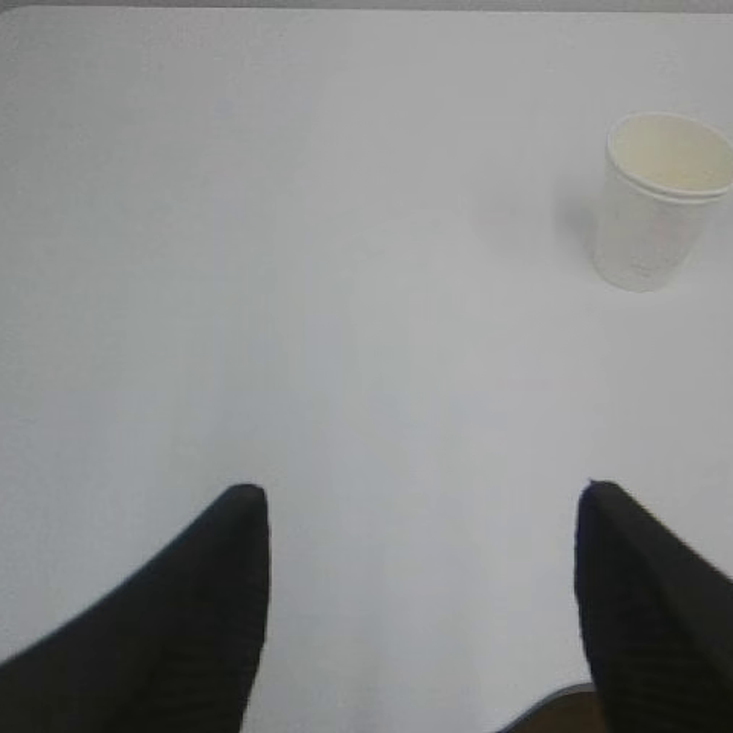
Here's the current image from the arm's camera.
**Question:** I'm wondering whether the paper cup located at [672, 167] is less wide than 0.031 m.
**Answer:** Nope.

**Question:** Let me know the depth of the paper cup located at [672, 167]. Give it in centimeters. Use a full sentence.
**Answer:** The paper cup located at [672, 167] appears at a camera distance of 46.4 cm.

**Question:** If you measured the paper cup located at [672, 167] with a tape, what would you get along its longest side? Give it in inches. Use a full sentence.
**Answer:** The true length of the paper cup located at [672, 167], not its pixel size, is 4.1 in.

